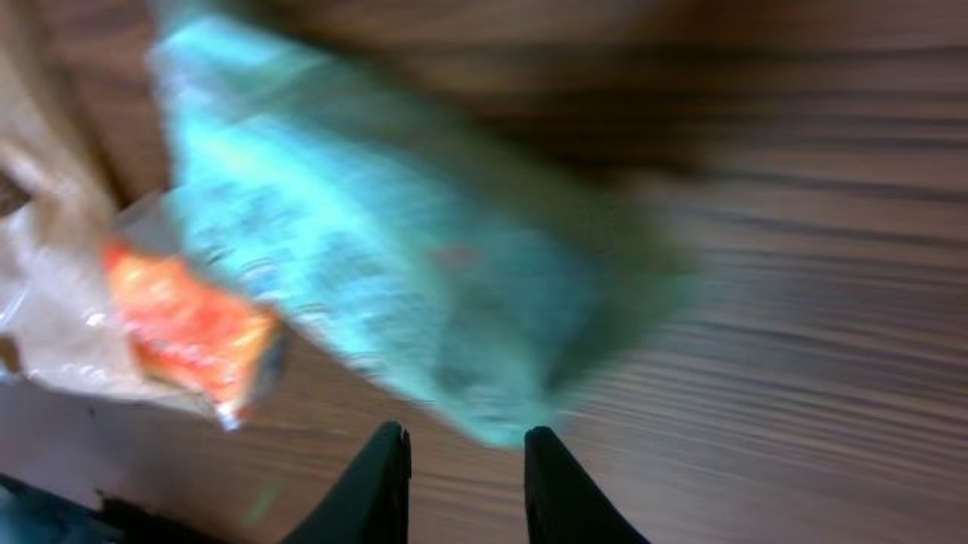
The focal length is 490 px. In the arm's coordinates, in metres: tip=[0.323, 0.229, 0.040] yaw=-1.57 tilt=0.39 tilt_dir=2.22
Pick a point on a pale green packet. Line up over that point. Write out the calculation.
Pale green packet: pixel (469, 272)
Going straight down, the gripper lands at: (510, 365)
Gap right in the image ≈ -0.012 m
Gap up in the image ≈ 0.018 m
Image right, in the arm's axes = (cos(yaw), sin(yaw)) = (cos(-1.57), sin(-1.57)) = (0.001, -1.000)
Image up, in the arm's axes = (-sin(yaw), cos(yaw)) = (1.000, 0.001)
Move = gap right * image right + gap up * image up = -0.012 * (0.001, -1.000) + 0.018 * (1.000, 0.001) = (0.018, 0.012) m
Goal = tip + move = (0.323, 0.229) + (0.018, 0.012) = (0.341, 0.241) m
Distance to move = sqrt(0.018^2 + 0.012^2) = 0.022 m
Lined up to begin with (within 0.02 m)? 0.022 >= 0.02, so no
